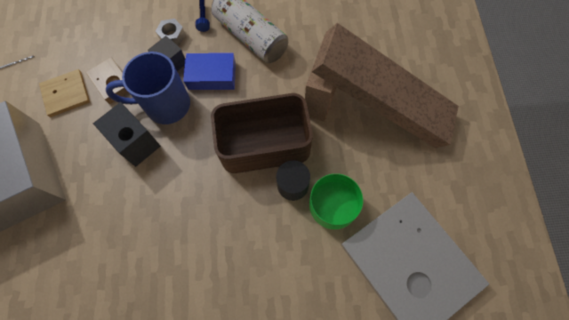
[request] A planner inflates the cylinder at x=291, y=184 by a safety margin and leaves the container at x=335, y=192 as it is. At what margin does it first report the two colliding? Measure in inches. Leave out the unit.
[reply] 0.3
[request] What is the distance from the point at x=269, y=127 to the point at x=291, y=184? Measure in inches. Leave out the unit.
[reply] 4.4
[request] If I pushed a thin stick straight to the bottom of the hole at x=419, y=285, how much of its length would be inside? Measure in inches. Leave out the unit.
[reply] 0.3
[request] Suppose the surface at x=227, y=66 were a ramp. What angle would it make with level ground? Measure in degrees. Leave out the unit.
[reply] 0
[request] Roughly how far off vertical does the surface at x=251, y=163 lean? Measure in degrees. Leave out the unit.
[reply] 0
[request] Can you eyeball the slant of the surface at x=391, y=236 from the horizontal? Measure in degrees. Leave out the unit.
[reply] 0
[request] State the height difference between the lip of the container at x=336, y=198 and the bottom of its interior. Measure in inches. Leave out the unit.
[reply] 1.4
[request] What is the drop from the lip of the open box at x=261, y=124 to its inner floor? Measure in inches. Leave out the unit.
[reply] 2.4
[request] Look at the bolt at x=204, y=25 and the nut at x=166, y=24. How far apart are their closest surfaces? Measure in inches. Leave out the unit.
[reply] 0.8
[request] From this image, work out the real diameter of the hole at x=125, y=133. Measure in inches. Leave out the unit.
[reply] 0.8
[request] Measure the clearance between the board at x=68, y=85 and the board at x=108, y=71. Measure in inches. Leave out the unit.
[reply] 0.4
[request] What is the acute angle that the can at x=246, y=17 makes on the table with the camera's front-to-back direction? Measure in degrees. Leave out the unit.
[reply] 42
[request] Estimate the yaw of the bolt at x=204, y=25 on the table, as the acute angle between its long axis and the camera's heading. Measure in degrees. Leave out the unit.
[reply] 3
